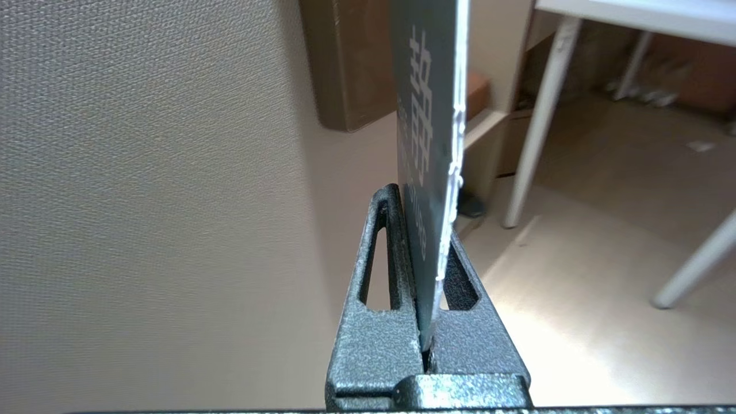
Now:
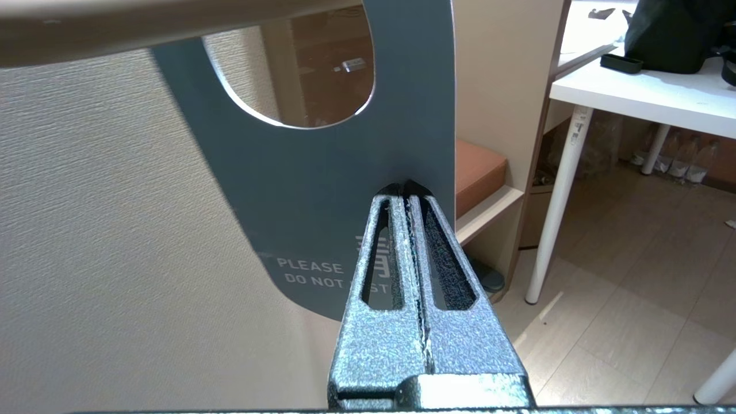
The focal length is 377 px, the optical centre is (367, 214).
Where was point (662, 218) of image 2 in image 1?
[631, 142]
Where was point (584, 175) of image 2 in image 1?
[558, 102]
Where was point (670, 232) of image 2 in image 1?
[639, 154]
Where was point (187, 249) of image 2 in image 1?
[182, 103]
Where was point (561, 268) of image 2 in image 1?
[537, 192]
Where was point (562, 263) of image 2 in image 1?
[538, 187]
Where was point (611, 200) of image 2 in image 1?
[584, 126]
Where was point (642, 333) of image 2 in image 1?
[611, 249]
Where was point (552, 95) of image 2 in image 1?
[539, 5]
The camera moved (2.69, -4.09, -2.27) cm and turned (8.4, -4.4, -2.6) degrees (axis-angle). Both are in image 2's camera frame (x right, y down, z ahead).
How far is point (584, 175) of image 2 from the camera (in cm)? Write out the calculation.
Match in image 1: (558, 102)
Lens distortion: small
Without the rotation = (558, 102) rotated by (-8.4, 4.4, 2.6) degrees = (593, 166)
Shift in x = 593 - 584 = 9 px, too small to triangulate
Depth: about 168.9 cm
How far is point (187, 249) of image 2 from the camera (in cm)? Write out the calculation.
Match in image 1: (182, 103)
Lens distortion: small
Without the rotation = (182, 103) rotated by (-8.4, 4.4, 2.6) degrees = (226, 157)
Shift in y = 157 - 249 = -92 px
Pixels from centre = 157 - 214 = -57 px
Depth = (focal length * move down - pixels from centre * move ahead) / shift = (377 * (-4.09) - (-57) * (-2.27)) / (-92) = (-1541.93 - 129.39) / (-92) = -1671.32 / (-92) = 18.2 cm
